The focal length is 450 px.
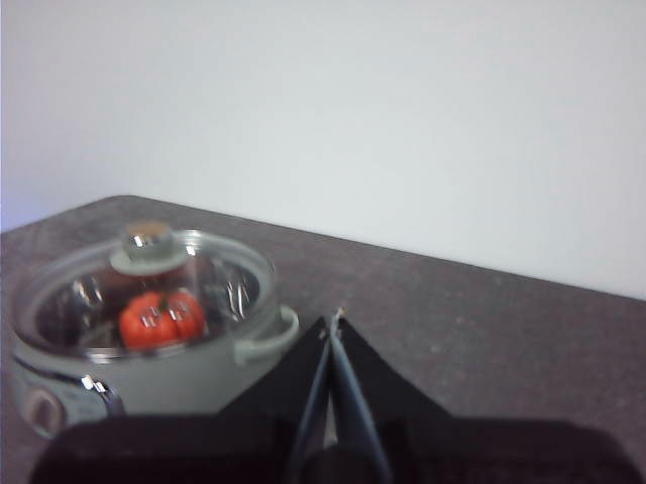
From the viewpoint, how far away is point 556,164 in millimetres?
717

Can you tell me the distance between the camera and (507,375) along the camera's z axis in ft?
1.808

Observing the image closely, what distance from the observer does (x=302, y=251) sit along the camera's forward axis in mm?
849

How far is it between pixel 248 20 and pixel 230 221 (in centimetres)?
39.3

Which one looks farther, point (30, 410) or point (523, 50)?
point (523, 50)

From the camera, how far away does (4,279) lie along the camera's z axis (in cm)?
72.3

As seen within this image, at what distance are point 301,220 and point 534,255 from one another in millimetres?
448

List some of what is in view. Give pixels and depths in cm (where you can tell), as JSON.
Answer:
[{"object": "pot", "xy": [152, 374], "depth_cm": 35.7}, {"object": "pumpkin", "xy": [163, 319], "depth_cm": 45.8}, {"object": "glass lid", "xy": [213, 287]}]

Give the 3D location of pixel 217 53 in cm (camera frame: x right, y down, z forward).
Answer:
(-21.7, -35.8, 87.5)

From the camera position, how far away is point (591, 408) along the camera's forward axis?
50.4cm

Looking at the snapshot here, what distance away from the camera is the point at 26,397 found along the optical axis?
1.221ft

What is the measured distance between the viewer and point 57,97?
3.482 feet

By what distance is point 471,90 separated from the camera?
72.5 centimetres

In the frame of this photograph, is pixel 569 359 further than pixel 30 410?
Yes

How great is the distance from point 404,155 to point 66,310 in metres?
0.572

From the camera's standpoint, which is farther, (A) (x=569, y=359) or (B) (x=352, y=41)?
(B) (x=352, y=41)

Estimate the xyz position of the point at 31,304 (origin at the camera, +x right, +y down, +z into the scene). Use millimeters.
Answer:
(-287, 61, 439)

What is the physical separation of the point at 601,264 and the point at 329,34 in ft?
1.937
